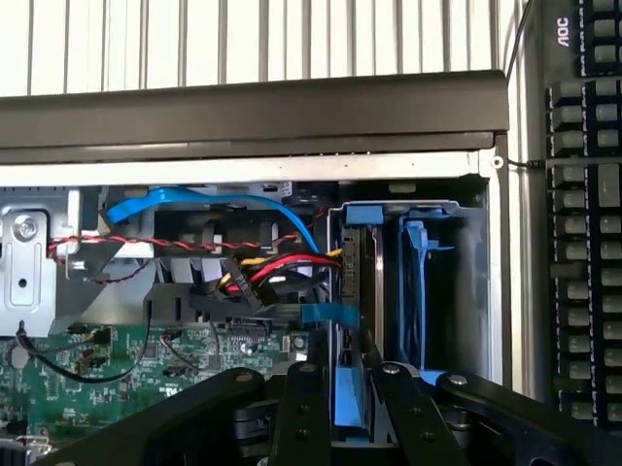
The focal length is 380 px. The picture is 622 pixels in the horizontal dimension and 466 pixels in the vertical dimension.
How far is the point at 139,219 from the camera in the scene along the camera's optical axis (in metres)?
0.248

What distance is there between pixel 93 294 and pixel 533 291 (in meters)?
0.348

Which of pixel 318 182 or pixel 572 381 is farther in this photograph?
pixel 572 381

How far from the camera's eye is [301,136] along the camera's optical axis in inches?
6.49

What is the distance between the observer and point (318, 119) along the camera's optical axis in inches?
6.45

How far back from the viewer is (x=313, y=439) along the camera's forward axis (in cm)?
7.2

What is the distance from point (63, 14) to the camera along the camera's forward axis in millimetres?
382

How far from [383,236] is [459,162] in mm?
61

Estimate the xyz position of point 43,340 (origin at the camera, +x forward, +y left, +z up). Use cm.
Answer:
(34.5, 24.4, -9.4)

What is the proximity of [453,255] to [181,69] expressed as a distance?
12.15 inches

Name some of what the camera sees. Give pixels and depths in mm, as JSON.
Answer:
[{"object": "disk", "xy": [354, 251], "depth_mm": 179}, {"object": "keyboard", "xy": [583, 195], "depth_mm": 277}]

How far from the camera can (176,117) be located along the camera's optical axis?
0.566 ft

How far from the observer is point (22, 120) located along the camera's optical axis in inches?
7.23

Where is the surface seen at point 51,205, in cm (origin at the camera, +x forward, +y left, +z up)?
(25.9, 17.8, 2.2)

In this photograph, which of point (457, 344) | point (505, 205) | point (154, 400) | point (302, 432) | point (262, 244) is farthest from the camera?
point (154, 400)

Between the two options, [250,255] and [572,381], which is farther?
[572,381]

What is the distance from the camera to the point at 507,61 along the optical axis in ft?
1.077

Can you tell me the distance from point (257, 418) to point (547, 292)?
0.935 feet
